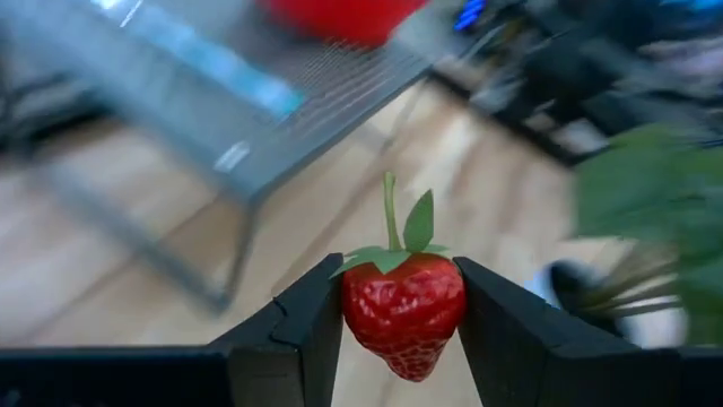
- Is the spot at [219, 239] nearer the camera than the red strawberry located at [403, 311], or is it the reverse?
- The red strawberry located at [403, 311].
- Which would the camera see as farther away: the spot at [253, 336] or the spot at [441, 222]?
- The spot at [441, 222].
- Depth estimate for the spot at [364, 230], please. Roughly is fine. Write numbers in words.
- Thirty-seven centimetres.
- How far is the spot at [364, 230] away from the red strawberry located at [403, 311]? Roughly is fine. Write numbers in words.
- Twenty-nine centimetres.
- what is distance of the spot at [42, 343] to the camera
Roughly is fine. Write numbers in words.
- Twenty-one centimetres.
